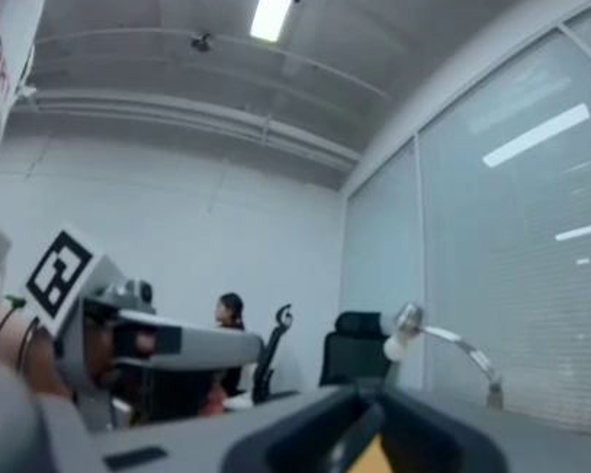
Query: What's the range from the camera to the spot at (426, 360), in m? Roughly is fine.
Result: 0.80
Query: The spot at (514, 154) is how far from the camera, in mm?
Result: 593
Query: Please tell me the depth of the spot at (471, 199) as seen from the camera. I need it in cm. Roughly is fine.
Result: 79
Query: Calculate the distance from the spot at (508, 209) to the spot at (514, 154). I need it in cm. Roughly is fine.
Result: 25
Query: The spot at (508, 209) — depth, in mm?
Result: 584
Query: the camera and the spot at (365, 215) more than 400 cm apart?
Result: no
